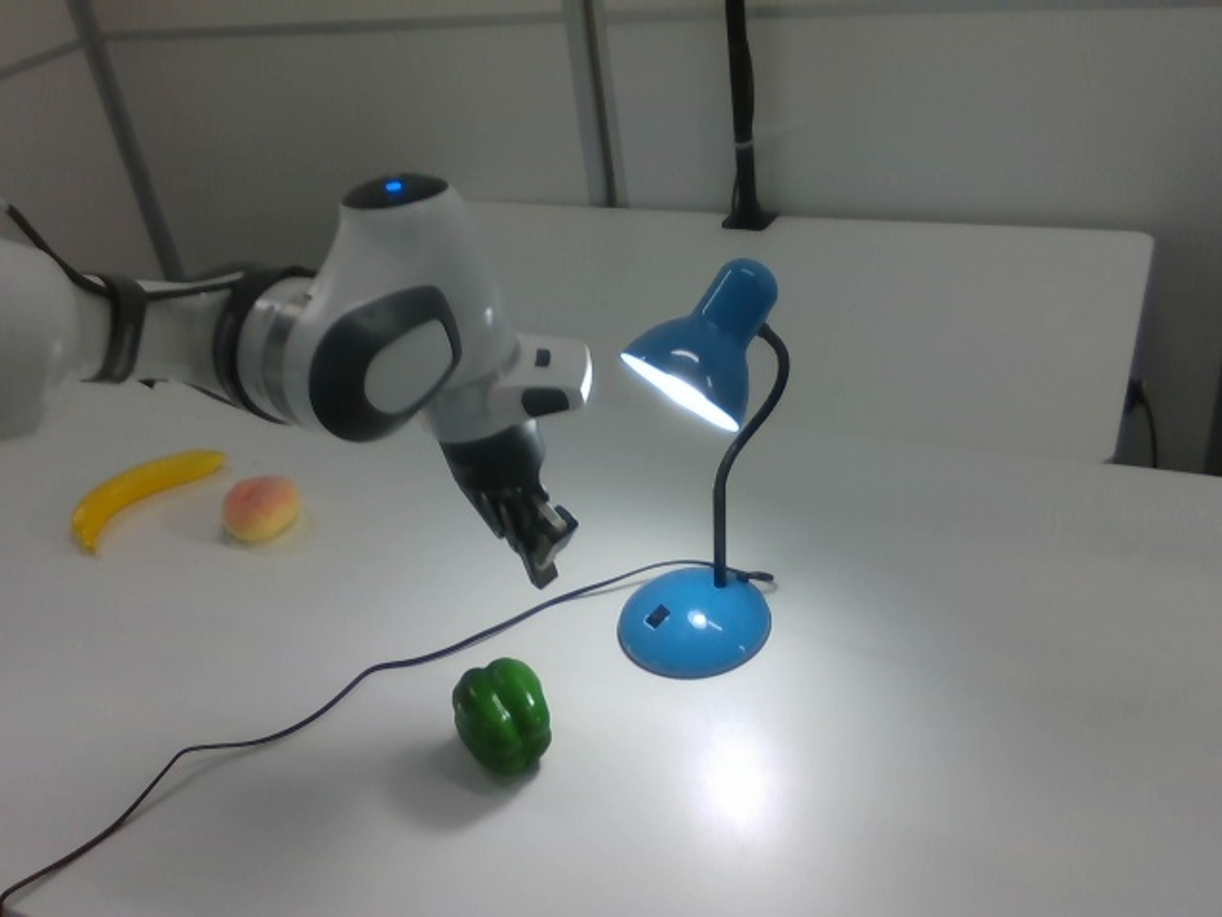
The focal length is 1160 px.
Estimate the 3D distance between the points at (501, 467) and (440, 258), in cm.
17.2
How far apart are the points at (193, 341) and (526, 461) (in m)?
0.244
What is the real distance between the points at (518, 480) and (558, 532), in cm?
5.0
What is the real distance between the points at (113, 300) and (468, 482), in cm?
27.7
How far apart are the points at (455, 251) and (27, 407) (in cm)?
28.6
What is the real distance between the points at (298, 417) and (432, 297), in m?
0.112
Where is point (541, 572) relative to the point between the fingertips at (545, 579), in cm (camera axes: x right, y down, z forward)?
-0.2, -0.9, -2.4
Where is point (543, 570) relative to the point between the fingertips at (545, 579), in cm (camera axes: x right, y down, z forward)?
0.0, -1.0, -2.5
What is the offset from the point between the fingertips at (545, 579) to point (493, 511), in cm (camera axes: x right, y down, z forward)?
-3.7, -6.0, -5.6
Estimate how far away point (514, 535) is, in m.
0.903
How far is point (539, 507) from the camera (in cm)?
87.0
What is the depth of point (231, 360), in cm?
73.6
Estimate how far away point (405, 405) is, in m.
0.722
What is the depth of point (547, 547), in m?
0.879
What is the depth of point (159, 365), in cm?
72.4
